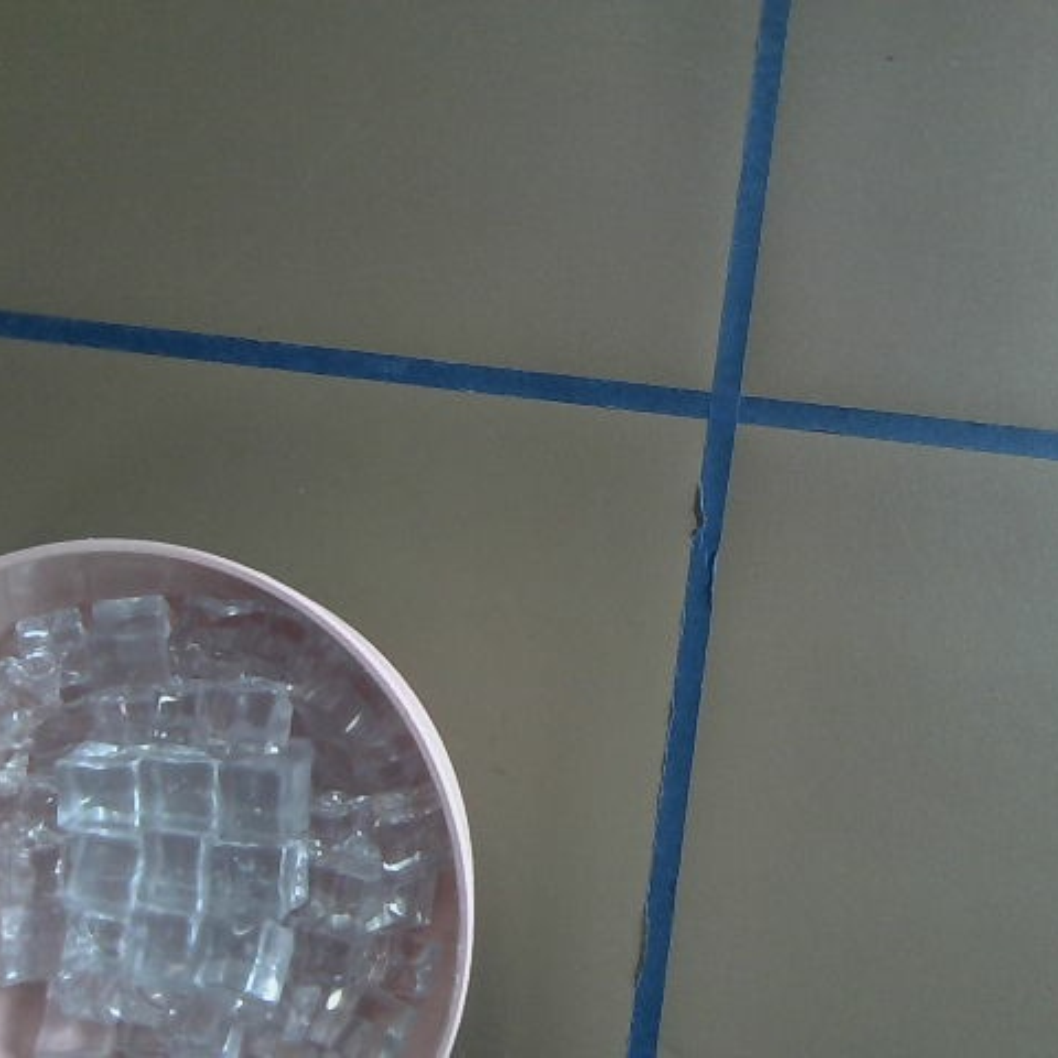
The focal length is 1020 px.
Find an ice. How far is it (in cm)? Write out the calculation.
Location: (95, 776)
Edge pixels: (95, 743), (95, 829)
Span in the image = 829 − 743 = 86 px
True span ≈ 2.6 cm
Distance = focal length × true span ÷ span in the image = 1020 × 2.6 ÷ 86 = 30.8 cm
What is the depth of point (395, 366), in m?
0.375
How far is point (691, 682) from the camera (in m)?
0.366
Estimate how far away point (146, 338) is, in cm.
38.0
